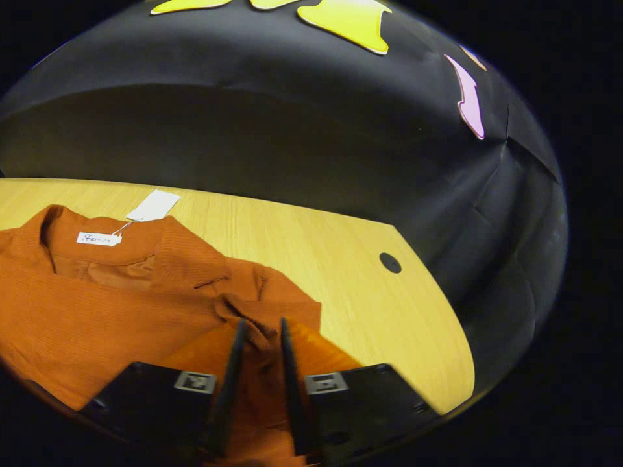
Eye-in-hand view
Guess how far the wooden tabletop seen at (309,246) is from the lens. 304 mm
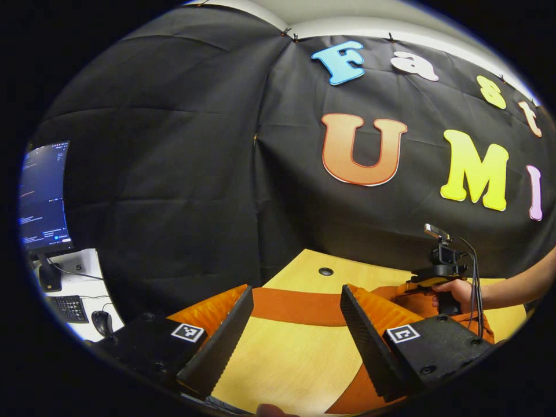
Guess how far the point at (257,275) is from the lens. 777 mm
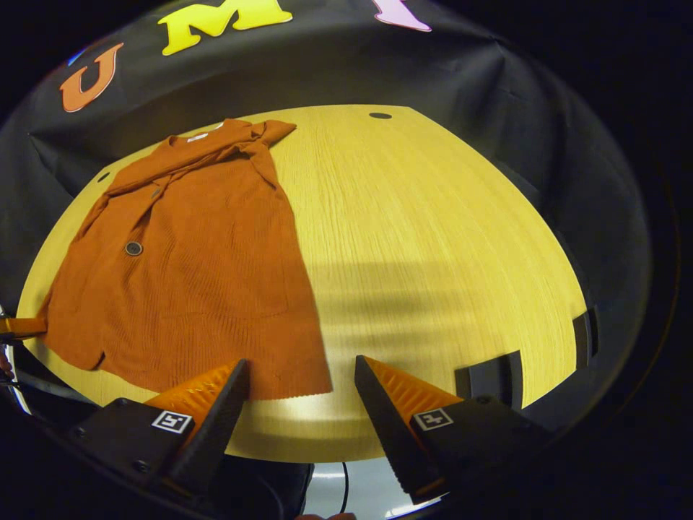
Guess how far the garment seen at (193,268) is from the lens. 189 mm
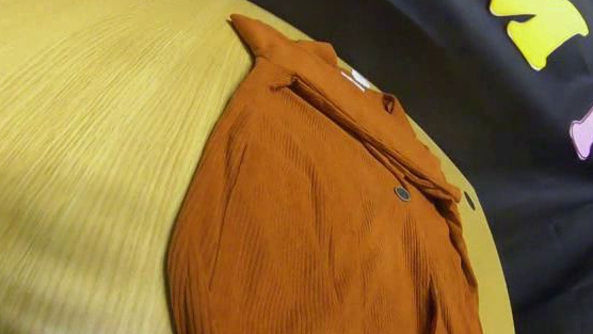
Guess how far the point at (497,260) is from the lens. 708 mm
